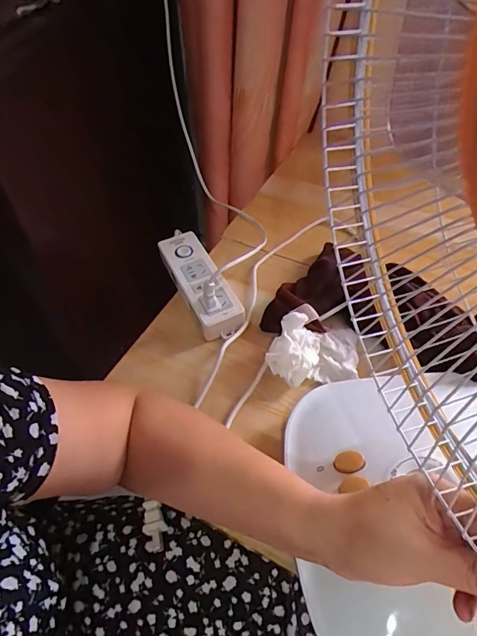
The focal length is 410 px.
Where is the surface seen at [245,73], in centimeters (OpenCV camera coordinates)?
(1.1, -35.4, 59.3)

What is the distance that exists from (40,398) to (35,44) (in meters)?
0.33

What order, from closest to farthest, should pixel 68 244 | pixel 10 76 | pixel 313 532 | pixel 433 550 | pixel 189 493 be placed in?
1. pixel 433 550
2. pixel 313 532
3. pixel 189 493
4. pixel 10 76
5. pixel 68 244

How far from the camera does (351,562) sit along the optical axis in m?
0.24

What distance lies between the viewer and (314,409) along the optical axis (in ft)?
1.30

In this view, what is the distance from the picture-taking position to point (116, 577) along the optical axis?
369mm

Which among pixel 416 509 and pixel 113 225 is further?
pixel 113 225

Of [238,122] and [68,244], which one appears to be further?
[68,244]

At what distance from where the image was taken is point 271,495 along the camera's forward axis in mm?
283

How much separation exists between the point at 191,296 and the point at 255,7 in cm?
39.3

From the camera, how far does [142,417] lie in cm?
34.5

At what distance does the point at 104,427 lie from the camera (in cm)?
32.6

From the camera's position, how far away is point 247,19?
1.794 feet

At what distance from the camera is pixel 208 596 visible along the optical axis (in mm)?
359

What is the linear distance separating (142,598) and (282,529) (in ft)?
0.59

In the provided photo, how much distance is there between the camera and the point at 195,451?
1.060 feet

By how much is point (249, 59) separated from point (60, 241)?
503mm

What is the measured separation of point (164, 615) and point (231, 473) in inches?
6.52

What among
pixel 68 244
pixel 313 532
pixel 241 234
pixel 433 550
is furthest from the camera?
pixel 68 244

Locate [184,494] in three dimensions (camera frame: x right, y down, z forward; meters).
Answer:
(-0.044, 0.145, 0.336)

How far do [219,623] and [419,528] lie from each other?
231 millimetres

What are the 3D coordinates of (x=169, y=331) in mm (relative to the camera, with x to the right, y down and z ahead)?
(-86, 17, 512)
